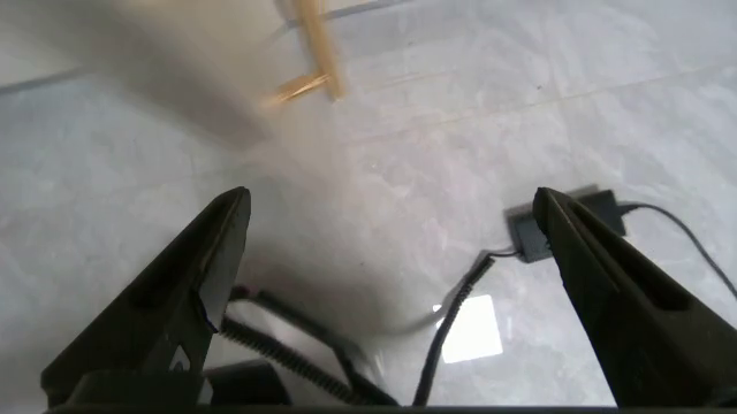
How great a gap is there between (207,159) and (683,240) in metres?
1.008

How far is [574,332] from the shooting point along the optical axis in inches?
29.03

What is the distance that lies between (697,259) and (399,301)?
2.010 feet

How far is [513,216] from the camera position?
2.496 feet

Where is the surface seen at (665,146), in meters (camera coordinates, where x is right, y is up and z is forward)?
(0.621, 0.124, 0.767)

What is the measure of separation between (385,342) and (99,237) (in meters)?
0.659

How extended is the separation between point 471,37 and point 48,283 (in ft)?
3.543

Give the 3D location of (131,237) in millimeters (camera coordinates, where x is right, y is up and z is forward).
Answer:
(-509, -68, 808)

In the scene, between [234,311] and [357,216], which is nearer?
[234,311]

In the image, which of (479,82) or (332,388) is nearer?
(332,388)

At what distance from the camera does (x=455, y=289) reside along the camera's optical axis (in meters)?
0.754

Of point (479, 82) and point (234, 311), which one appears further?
point (479, 82)

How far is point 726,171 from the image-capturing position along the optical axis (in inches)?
29.84

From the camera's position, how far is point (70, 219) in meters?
0.826

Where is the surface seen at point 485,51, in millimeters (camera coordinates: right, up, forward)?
(261, 339, 813)

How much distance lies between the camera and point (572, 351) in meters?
0.735

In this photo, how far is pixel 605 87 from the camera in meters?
0.787

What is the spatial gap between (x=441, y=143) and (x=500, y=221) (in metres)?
0.202

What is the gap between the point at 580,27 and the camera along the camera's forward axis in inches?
31.98

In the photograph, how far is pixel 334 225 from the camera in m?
0.781

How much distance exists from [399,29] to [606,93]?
46.4 cm
